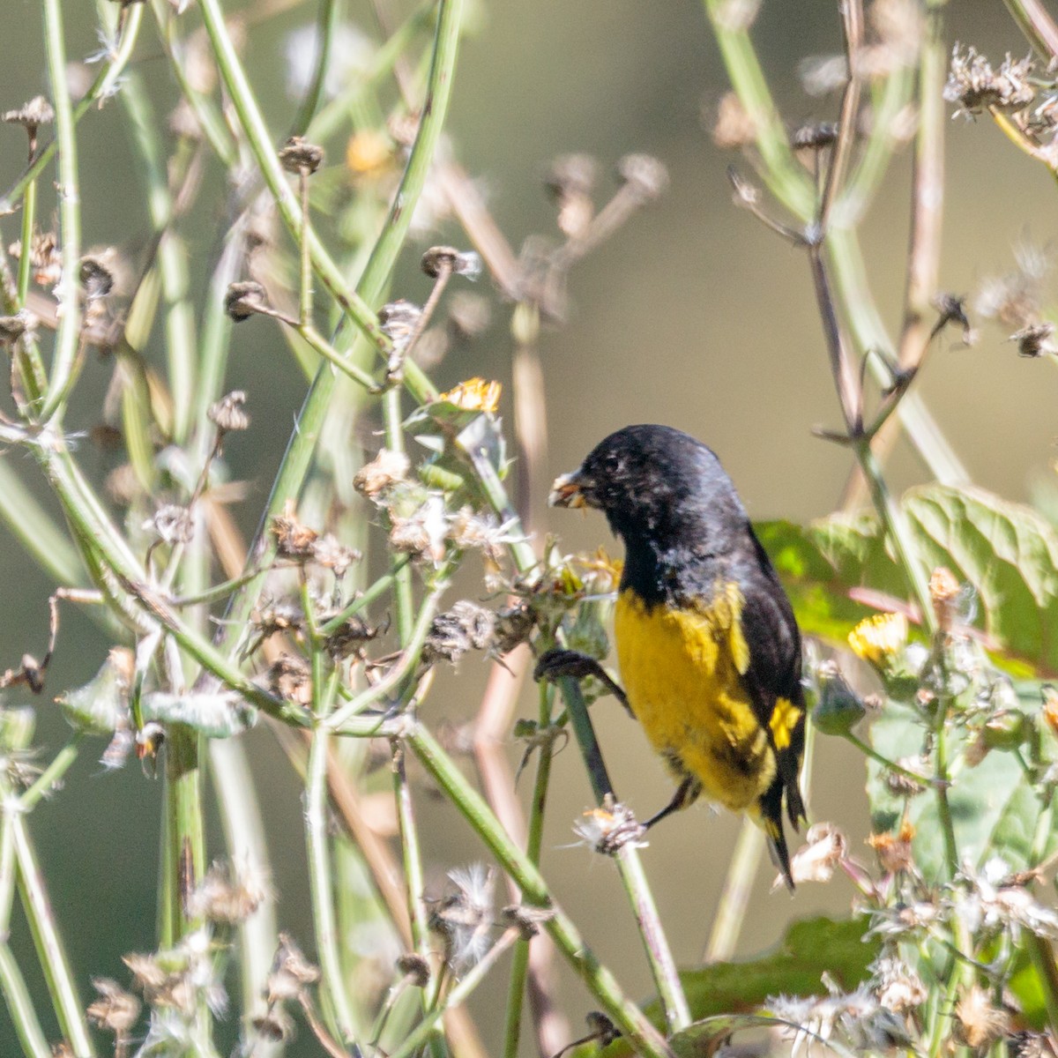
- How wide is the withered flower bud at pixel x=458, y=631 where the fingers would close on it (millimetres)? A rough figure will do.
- 9 mm.
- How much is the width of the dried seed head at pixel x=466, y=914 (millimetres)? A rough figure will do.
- 11 mm.
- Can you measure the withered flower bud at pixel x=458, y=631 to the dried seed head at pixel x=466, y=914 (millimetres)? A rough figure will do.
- 57 mm.
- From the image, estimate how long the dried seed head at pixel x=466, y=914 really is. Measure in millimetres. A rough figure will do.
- 20 mm.
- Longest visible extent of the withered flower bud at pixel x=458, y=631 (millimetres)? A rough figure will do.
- 16 mm.
